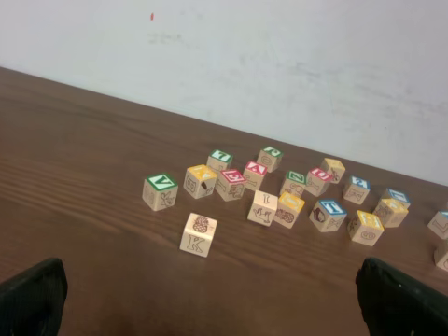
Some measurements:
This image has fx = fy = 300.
Must the end effector translate rightward to align with the plain tan block at pixel (264, 208)? Return JSON.
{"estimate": true}
find the forward offset of the plain tan block at pixel (264, 208) from the fingertips along the tool axis
Measure in inches. Return JSON.
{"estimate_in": 9.4}
